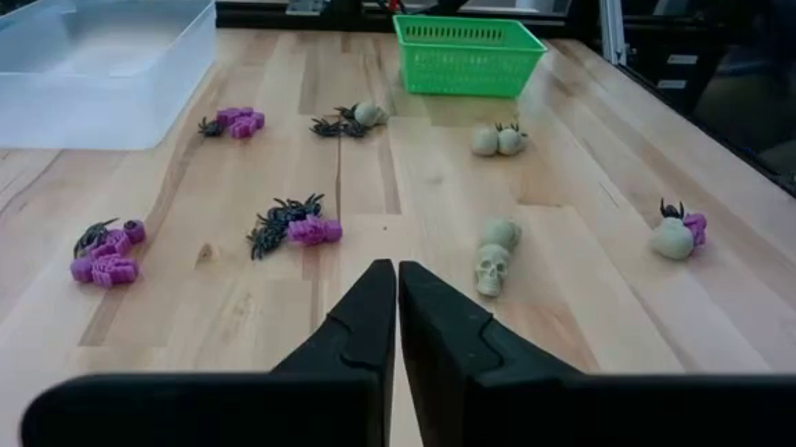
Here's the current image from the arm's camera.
Does the black plastic spider near [209, 128] fail to be nearer the camera than the small black spider near [93, 237]?
A. yes
B. no
A
Starting at the camera, which would the arm touch after the longer straight move, the black plastic spider near [209, 128] or the small black spider near [93, 237]?
A. the black plastic spider
B. the small black spider
A
